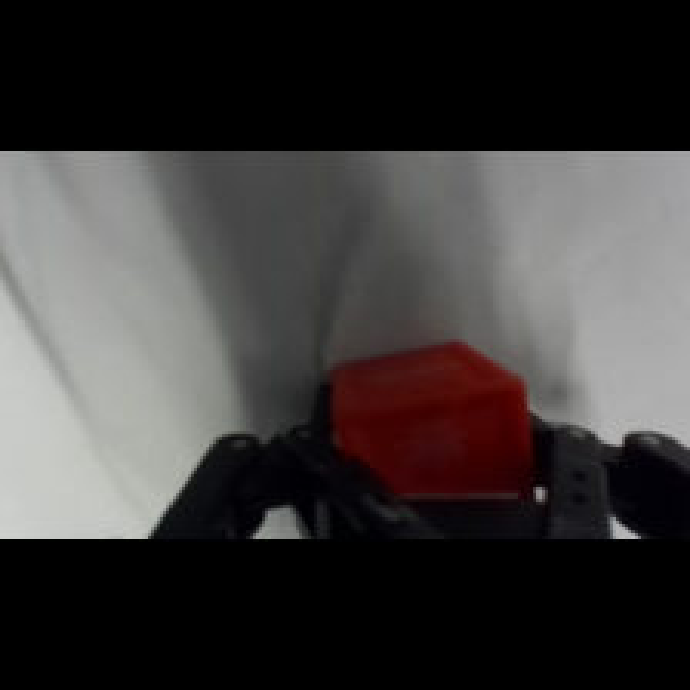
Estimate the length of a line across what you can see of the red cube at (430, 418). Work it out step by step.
Physical span ≈ 5.5 cm
Endpoints: (334, 418), (528, 418)
Apparent span = 528 - 334 = 194 px
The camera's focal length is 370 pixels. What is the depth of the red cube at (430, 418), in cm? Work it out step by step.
Distance = focal length · physical span / apparent span = 370 · 5.5 / 194 = 10.5 cm
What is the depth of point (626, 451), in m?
0.107
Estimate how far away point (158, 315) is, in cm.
14.5
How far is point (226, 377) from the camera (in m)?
0.150
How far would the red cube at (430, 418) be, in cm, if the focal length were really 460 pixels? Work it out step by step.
Distance = focal length · physical span / apparent span = 460 · 5.5 / 194 = 13.0 cm
